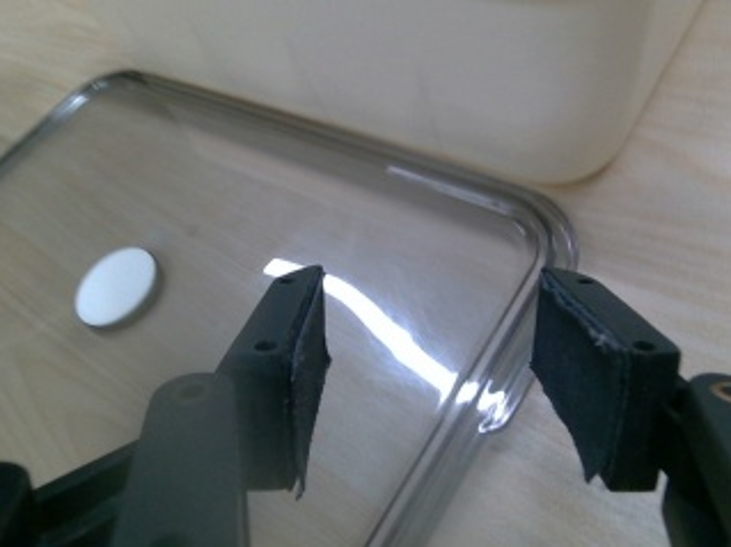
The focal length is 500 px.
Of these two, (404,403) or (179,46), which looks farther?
(179,46)

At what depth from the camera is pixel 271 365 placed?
0.229 feet

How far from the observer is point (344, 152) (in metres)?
0.21

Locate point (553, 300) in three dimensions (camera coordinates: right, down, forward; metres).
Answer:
(0.033, 0.005, 0.087)

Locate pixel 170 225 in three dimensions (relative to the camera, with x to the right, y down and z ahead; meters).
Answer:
(-0.084, -0.021, 0.218)

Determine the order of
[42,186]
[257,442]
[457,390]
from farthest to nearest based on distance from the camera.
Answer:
1. [42,186]
2. [457,390]
3. [257,442]

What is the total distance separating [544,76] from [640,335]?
3.48 inches

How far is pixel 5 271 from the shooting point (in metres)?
0.23

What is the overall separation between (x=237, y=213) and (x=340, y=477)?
117 mm

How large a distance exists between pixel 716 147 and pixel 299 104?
160mm

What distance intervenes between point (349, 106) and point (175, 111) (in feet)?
0.39

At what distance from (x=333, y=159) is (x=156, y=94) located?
5.20 inches

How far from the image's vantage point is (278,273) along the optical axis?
18.7 centimetres

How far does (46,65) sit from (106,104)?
0.315ft

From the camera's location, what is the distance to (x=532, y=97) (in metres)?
0.14

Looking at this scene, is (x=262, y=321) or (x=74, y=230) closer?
(x=262, y=321)

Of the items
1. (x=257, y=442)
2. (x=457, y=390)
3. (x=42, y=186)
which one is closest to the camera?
(x=257, y=442)

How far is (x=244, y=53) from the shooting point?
207 millimetres

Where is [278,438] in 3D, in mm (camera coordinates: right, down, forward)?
(-13, 24, 73)

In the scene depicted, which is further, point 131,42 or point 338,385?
point 131,42

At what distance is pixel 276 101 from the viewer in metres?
0.23

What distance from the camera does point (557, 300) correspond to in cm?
8.5

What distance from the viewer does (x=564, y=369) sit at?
0.08 metres
